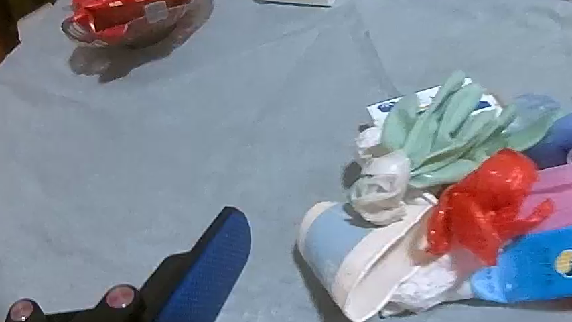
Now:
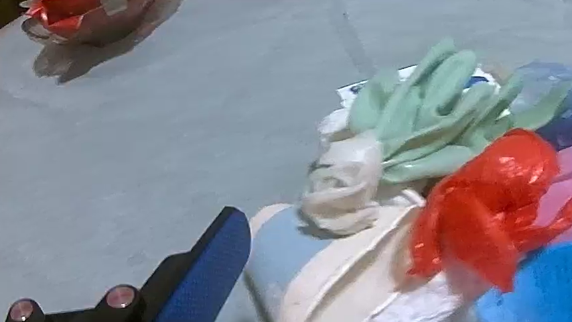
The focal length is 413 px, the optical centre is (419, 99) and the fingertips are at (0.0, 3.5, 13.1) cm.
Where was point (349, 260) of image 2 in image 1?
[387, 243]
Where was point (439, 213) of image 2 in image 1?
[445, 211]
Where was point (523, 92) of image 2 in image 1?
[518, 118]
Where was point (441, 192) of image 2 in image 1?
[447, 195]
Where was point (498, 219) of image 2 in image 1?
[490, 216]
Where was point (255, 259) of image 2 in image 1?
[310, 243]
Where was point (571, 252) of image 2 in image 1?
[542, 240]
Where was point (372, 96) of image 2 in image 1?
[400, 120]
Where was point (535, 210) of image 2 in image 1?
[516, 209]
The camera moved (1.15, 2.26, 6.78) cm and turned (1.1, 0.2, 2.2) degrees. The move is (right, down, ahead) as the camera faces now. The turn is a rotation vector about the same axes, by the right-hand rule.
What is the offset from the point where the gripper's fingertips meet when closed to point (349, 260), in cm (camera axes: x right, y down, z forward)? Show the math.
In image 1: (387, 243)
Lens distortion: small
Corrected for the turn = (387, 243) rotated by (-1.1, -0.2, -2.2) degrees = (391, 253)
Shift in x = 391 - 349 = 42 px
Pixels from centre = 391 - 419 = -28 px
Depth = (focal length × move right - pixels from centre × move ahead) / shift = (413 × 1.15 - (-28) × 6.78) / 42 = (474.95 - (-189.84)) / 42 = 664.79 / 42 = 15.8 cm
Right of the camera ≈ -2.9 cm
Down from the camera ≈ 6.6 cm
Offset = (right, down, depth) - fingertips = (-2.9, 6.6, 15.8) - (0.0, 3.5, 13.1) = (-2.9, 3.1, 2.7) cm
If I closed now, would that point be between the fingertips? no
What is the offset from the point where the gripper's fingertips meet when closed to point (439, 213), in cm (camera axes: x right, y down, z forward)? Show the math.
In image 1: (445, 211)
Lens distortion: too large to triangulate
Depth by eye ≈ 15.5 cm
Right of the camera = (x - centre x) × depth / focal length = (439 - 419) × 15.5 / 413 = 0.8 cm
Down from the camera = (y - centre y) × depth / focal length = (213 - 99) × 15.5 / 413 = 4.3 cm
Offset = (right, down, depth) - fingertips = (0.8, 4.3, 15.5) - (0.0, 3.5, 13.1) = (0.8, 0.8, 2.4) cm
If I closed now, would that point be between the fingertips? no
